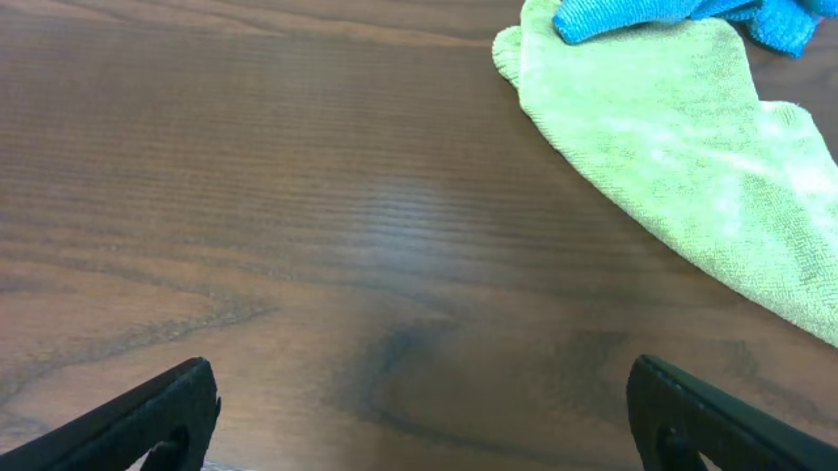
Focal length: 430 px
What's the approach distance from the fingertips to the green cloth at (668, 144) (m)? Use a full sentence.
The axial distance from the jaws to the green cloth at (668, 144) is 0.151 meters.
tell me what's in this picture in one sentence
a light green cloth and part of a blue one lie on a dark brown wooden surface, with two black gripper fingers poking in at the bottom corners.
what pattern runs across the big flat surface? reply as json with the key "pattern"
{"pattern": "wood grain"}
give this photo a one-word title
cloths
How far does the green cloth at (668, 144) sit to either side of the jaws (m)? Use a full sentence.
The lateral offset of the green cloth at (668, 144) from the gripper fingertips is 0.133 meters to the right.
